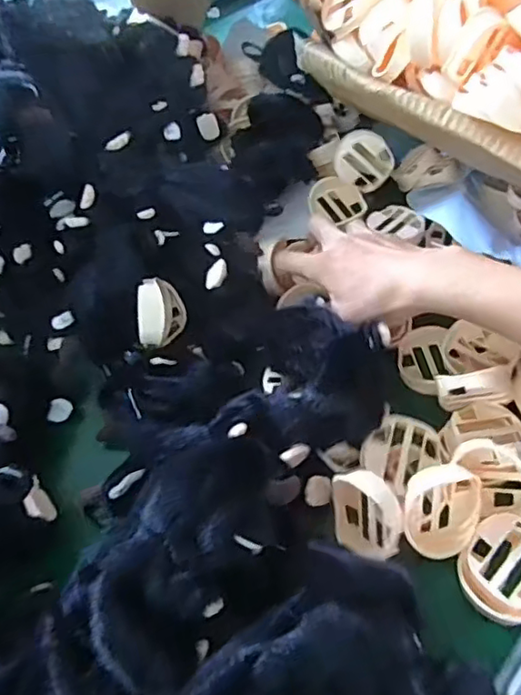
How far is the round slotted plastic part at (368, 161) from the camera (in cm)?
61.5
